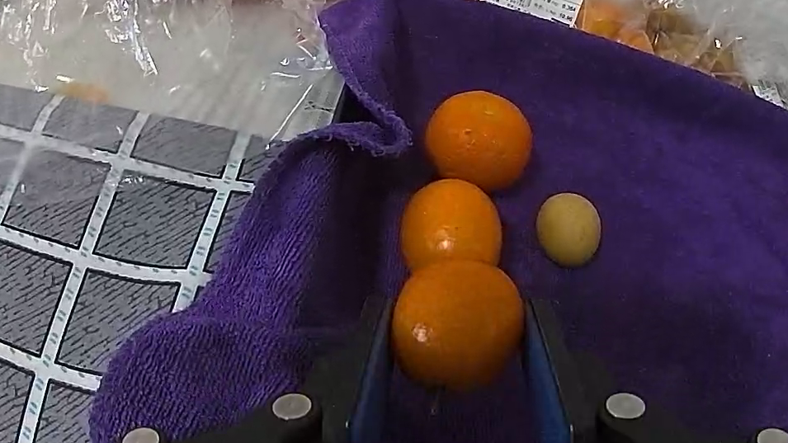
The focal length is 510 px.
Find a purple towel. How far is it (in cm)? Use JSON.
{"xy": [710, 303], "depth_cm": 18.6}
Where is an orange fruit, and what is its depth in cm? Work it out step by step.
Position in the image: (457, 318)
Edge pixels: (391, 325), (522, 325)
Apparent size = 522 - 391 = 131 px
Real size ≈ 2.9 cm
Distance from the camera = focal length · real size / apparent size = 510 · 2.9 / 131 = 11.3 cm
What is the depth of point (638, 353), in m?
0.161
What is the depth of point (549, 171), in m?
0.214
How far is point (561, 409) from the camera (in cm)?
7.7
